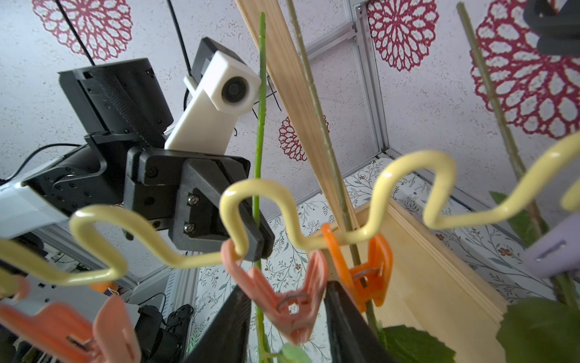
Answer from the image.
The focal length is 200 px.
the spot at pixel (426, 145) depth (from camera) = 533mm.
the spot at pixel (435, 145) or the spot at pixel (404, 247) nearer camera = The spot at pixel (404, 247).
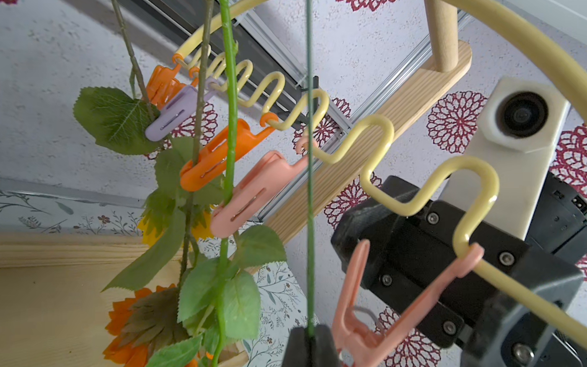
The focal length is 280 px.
the spot at pixel (47, 347) depth (from camera) = 350mm.
the spot at pixel (416, 59) or the spot at pixel (549, 249) nearer camera = The spot at pixel (549, 249).
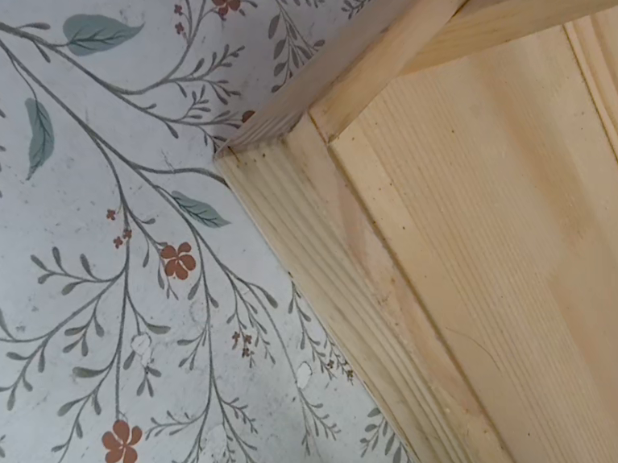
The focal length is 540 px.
the spot at pixel (437, 25) depth (from camera) = 229mm.
the spot at pixel (224, 168) or the spot at pixel (519, 457) nearer camera = The spot at pixel (224, 168).
